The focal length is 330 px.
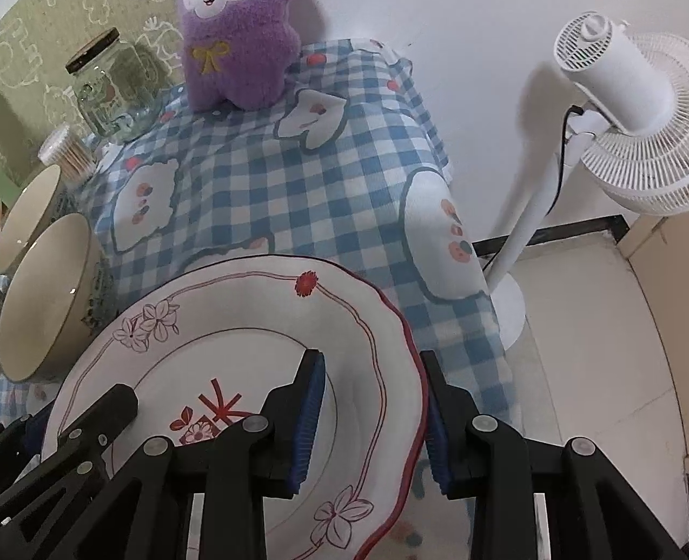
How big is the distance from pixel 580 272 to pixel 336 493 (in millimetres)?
1120

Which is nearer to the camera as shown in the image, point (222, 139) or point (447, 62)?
point (222, 139)

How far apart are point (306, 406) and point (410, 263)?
130mm

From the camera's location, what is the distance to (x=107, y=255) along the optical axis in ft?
0.813

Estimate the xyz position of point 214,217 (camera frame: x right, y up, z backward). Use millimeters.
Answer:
(-97, 46, -232)

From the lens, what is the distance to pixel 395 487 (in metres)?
0.081

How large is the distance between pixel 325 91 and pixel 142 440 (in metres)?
0.318

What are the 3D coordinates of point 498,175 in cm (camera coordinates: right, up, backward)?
(32.7, 22.5, -63.6)

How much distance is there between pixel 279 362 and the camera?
0.139 m

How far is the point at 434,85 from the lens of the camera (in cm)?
43.0

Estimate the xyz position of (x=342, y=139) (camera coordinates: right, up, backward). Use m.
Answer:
(-0.003, 0.111, -0.248)

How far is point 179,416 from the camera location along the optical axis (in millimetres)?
135

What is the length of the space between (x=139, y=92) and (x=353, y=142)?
0.903 ft

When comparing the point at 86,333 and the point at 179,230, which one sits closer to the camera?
the point at 86,333

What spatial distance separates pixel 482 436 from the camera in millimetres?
69

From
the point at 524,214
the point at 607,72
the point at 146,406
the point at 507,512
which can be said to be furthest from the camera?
the point at 524,214

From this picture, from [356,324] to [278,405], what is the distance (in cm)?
4.4

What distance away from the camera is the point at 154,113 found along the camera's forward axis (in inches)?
12.78

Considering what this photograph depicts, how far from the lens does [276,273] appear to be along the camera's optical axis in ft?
0.497

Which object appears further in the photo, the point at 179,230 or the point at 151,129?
the point at 151,129

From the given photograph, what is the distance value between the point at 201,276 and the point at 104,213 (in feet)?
0.708

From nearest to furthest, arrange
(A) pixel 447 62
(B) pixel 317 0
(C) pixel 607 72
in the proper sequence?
(C) pixel 607 72, (B) pixel 317 0, (A) pixel 447 62

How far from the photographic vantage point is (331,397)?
0.404 ft
